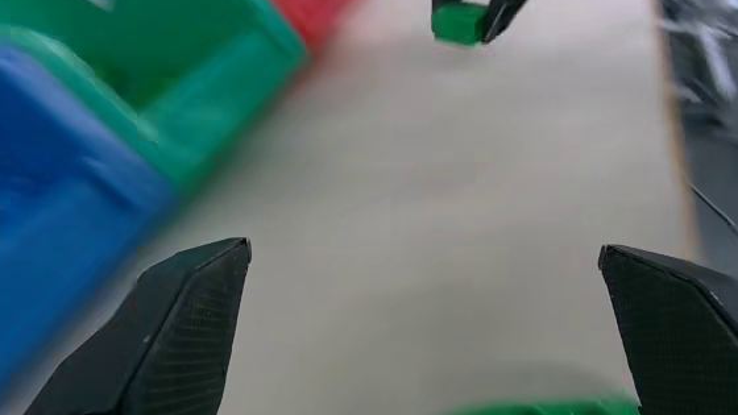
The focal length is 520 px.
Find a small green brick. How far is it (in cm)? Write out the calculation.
Pixel: (459, 21)
Endpoints: (454, 42), (460, 3)
Apparent span = √((460 - 454)² + (42 - 3)²) = 39 px
Real span ≈ 2.2 cm
Distance from the camera = focal length · real span / apparent span = 520 · 2.2 / 39 = 29.3 cm
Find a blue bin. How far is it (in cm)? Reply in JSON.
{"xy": [63, 199], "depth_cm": 16.9}
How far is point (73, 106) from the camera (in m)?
0.18
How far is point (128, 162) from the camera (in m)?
0.18
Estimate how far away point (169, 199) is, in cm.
18.8
